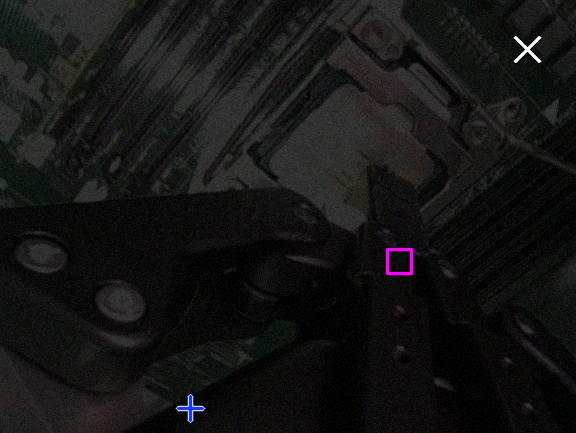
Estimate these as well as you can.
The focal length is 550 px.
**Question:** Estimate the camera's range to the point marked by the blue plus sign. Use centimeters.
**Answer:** The camera is 6.7 cm from the point marked by the blue plus sign.

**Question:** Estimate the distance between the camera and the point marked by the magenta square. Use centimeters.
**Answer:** Approximately 11.6 cm.

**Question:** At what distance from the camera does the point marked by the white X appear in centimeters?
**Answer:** Depth: 16.5 cm.

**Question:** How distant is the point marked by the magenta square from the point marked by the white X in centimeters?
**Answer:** 9.3 cm

